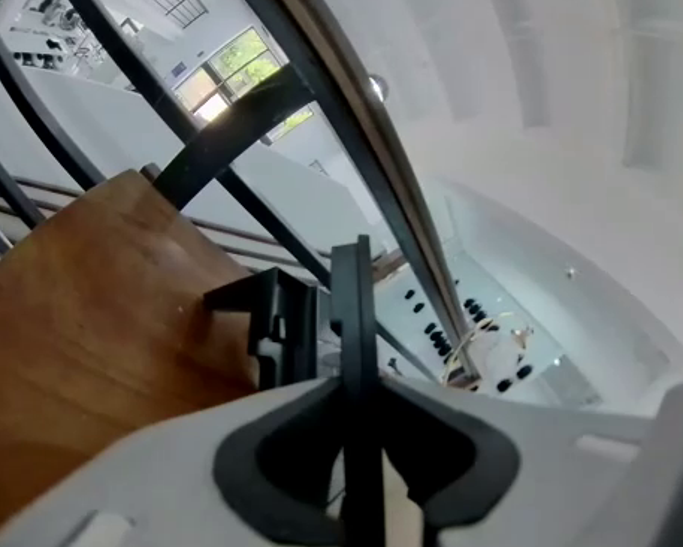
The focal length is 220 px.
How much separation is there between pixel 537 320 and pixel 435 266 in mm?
3560

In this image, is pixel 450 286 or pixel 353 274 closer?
pixel 353 274

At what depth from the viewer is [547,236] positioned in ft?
5.00

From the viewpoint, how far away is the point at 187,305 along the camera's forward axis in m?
0.19

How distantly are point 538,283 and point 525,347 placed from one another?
3441 millimetres

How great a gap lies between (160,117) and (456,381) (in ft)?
5.49

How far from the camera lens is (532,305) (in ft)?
9.14

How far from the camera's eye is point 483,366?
511mm

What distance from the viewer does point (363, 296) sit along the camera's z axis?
0.11m

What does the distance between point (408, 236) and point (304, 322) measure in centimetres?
31.7

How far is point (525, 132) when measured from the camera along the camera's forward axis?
2187mm

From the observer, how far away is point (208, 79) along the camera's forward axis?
3.63 metres

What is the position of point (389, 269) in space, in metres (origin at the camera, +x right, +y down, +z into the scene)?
(0.578, -0.045, 2.683)

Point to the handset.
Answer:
(298, 325)

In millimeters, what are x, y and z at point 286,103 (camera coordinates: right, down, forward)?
(-75, -223, 251)

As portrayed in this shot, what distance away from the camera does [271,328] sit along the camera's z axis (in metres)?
0.16

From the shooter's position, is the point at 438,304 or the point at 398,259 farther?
the point at 398,259

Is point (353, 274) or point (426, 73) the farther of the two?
point (426, 73)
